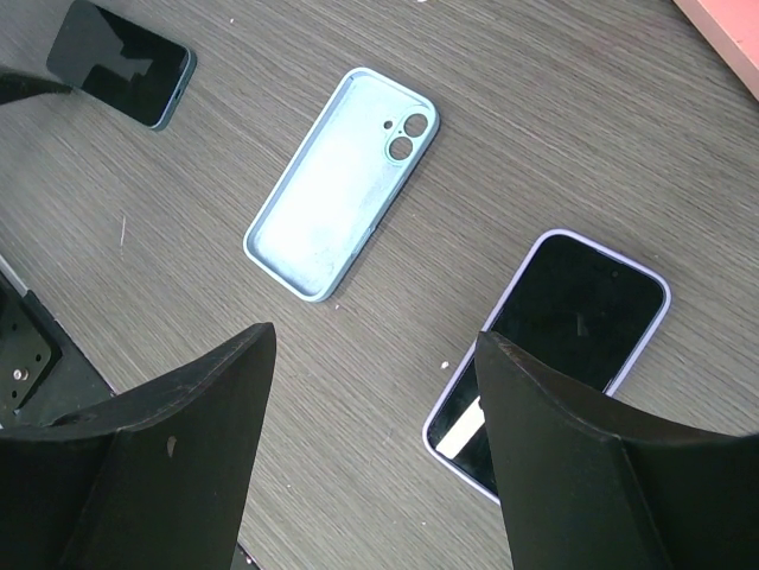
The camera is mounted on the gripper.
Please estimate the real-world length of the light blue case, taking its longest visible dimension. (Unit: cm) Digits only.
15.4
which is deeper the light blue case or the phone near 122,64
phone
